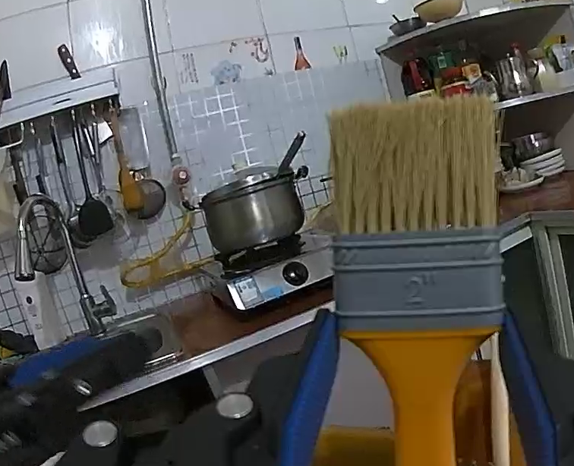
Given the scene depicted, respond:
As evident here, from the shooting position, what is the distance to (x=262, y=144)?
149.2cm

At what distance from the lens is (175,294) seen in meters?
1.397

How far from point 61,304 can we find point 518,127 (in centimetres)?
174.5

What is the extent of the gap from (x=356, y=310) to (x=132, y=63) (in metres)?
1.433

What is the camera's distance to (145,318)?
1.235 metres

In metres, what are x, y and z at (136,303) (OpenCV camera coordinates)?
(-0.455, 0.207, 1.331)

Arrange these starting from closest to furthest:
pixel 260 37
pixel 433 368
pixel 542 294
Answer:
pixel 433 368 → pixel 542 294 → pixel 260 37

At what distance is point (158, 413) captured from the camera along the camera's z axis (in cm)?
92.4

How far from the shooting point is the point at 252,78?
147.7cm

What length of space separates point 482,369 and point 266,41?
151.4 cm

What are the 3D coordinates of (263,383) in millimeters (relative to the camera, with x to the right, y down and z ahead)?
(-6, 32, 98)

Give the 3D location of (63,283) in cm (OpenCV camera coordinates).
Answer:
(-67.9, 15.6, 128.2)

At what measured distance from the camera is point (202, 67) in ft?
4.644

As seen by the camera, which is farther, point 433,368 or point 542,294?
point 542,294

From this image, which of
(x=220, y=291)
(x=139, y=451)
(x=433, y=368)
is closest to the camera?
(x=139, y=451)

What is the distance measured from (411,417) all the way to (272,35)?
5.123 ft

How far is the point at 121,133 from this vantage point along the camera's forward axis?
4.218 ft

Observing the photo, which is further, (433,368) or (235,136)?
(235,136)

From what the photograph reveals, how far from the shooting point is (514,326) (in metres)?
0.103

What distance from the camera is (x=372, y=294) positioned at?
0.116 metres

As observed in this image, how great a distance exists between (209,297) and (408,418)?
1.225 m

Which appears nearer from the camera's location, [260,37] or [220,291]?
[220,291]

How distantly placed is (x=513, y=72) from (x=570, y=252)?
673 millimetres
